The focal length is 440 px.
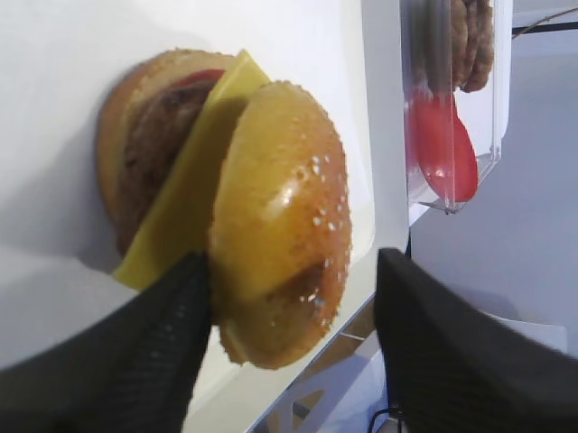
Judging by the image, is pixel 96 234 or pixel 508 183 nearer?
pixel 96 234

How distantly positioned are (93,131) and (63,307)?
6.6cm

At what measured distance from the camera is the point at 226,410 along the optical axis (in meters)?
0.231

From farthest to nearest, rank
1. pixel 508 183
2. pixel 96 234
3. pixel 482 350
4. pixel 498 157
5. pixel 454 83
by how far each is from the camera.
pixel 508 183
pixel 498 157
pixel 454 83
pixel 96 234
pixel 482 350

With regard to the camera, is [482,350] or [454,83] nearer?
[482,350]

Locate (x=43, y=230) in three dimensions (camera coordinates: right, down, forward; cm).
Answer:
(-8.6, 1.2, 15.6)

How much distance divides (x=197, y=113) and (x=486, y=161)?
1.264 feet

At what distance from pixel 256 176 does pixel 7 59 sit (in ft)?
0.319

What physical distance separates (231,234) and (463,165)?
0.281 meters

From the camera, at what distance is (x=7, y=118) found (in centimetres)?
14.3

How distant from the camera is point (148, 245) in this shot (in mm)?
130

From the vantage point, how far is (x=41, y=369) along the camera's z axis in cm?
6.3

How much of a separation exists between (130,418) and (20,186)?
11.3 cm

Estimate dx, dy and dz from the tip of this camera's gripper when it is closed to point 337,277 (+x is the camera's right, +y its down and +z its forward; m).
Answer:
(0.013, -0.004, 0.007)

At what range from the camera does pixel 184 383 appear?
0.317 feet

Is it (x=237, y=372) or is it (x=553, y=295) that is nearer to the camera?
(x=237, y=372)

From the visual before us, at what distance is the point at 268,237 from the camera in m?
0.104

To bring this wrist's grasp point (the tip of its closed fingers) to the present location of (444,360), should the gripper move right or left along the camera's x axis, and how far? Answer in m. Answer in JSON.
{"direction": "right", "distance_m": 0.025}

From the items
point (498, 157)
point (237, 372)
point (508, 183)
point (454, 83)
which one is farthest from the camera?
point (508, 183)

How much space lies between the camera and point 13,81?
0.469 feet

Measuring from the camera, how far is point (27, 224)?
5.98 inches

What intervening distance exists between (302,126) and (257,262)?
0.038m

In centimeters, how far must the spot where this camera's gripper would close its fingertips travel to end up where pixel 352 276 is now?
21.1

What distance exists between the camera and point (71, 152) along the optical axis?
0.160 m

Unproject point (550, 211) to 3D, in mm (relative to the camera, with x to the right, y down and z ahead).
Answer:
(904, 55, 1549)

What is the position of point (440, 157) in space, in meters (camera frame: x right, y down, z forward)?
(0.120, -0.031, 0.355)

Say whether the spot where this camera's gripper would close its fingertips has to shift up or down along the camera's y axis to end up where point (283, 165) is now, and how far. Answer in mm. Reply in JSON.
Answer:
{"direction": "up", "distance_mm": 35}
